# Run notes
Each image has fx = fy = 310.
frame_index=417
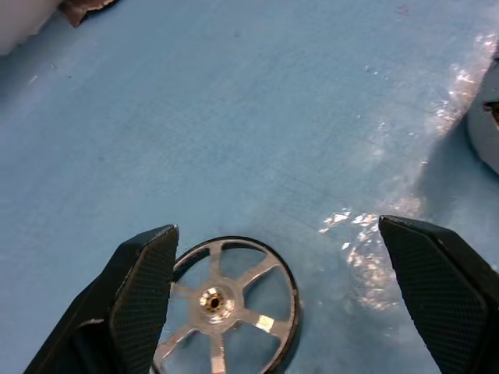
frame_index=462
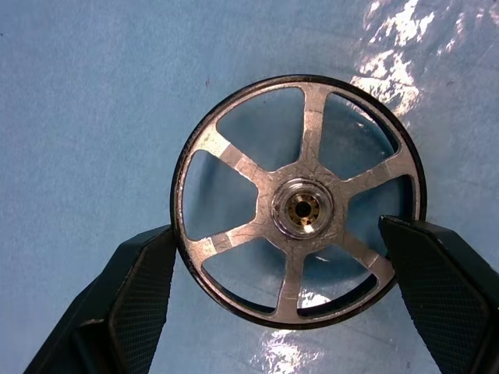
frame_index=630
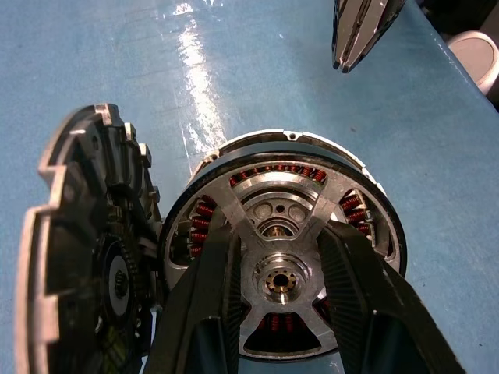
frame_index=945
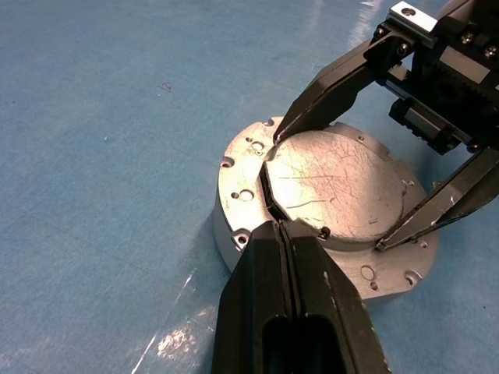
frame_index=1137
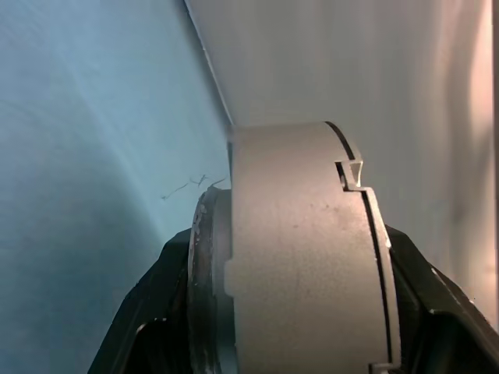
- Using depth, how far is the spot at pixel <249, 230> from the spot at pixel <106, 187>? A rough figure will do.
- The spot at pixel <249, 230> and the spot at pixel <106, 187> are 11 centimetres apart.
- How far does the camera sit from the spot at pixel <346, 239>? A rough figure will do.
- The range from the camera to the spot at pixel <346, 239> is 6 centimetres.
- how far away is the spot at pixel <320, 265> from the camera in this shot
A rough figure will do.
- From the viewpoint of this photo, the spot at pixel <320, 265> is 6 centimetres away.
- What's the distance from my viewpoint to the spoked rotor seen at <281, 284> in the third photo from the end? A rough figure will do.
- From the lens, the spoked rotor seen at <281, 284> in the third photo from the end is about 10 centimetres away.
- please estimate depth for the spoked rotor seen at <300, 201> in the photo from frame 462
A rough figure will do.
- The spoked rotor seen at <300, 201> in the photo from frame 462 has a depth from the camera of 9 centimetres.
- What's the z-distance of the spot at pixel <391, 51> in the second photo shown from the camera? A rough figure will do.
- Relative to the camera, the spot at pixel <391, 51> in the second photo shown sits at a depth of 11 centimetres.
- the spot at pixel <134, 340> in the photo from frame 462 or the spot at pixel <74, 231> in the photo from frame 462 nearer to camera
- Of the spot at pixel <134, 340> in the photo from frame 462 and the spot at pixel <74, 231> in the photo from frame 462, the lower depth value goes to the spot at pixel <134, 340> in the photo from frame 462.
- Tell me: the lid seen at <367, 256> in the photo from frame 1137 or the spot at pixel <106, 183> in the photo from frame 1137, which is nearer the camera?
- Out of the lid seen at <367, 256> in the photo from frame 1137 and the spot at pixel <106, 183> in the photo from frame 1137, closest to the camera is the lid seen at <367, 256> in the photo from frame 1137.
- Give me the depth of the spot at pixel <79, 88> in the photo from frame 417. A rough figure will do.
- The camera sees the spot at pixel <79, 88> in the photo from frame 417 at a depth of 28 centimetres.
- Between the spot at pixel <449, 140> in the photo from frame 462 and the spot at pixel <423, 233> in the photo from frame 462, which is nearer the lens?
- Depth-wise, of the spot at pixel <423, 233> in the photo from frame 462 and the spot at pixel <449, 140> in the photo from frame 462, the nearer is the spot at pixel <423, 233> in the photo from frame 462.
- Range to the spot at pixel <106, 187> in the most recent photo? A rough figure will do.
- The spot at pixel <106, 187> in the most recent photo has a depth from the camera of 15 centimetres.
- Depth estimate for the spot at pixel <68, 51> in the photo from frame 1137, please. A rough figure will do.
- The depth of the spot at pixel <68, 51> in the photo from frame 1137 is 14 centimetres.
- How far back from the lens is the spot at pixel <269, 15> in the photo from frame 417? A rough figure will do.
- Relative to the camera, the spot at pixel <269, 15> in the photo from frame 417 sits at a depth of 26 centimetres.
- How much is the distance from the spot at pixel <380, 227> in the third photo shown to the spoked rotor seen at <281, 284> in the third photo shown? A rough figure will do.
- A straight line from the spot at pixel <380, 227> in the third photo shown to the spoked rotor seen at <281, 284> in the third photo shown would be 4 centimetres long.
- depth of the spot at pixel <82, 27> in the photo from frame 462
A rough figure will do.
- The spot at pixel <82, 27> in the photo from frame 462 appears at a camera distance of 15 centimetres.
